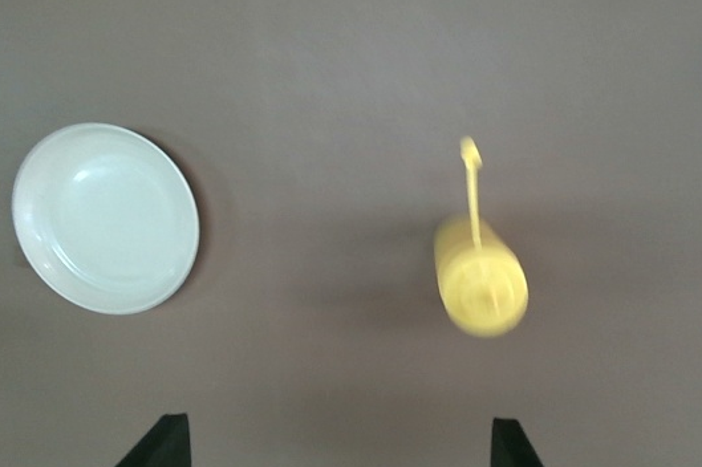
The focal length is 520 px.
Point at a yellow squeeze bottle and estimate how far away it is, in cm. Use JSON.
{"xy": [483, 287], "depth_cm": 36.1}
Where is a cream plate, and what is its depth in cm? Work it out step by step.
Pixel: (105, 215)
Opposite edges: (61, 129), (150, 307)
Span in pixels = √((150 − 61)² + (307 − 129)²) = 199 px
True span ≈ 20.2 cm
Depth = focal length × true span / span in pixels = 520 × 20.2 / 199 = 52.8 cm
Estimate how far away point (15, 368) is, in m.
0.597
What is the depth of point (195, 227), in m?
0.527
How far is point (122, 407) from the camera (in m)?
0.598
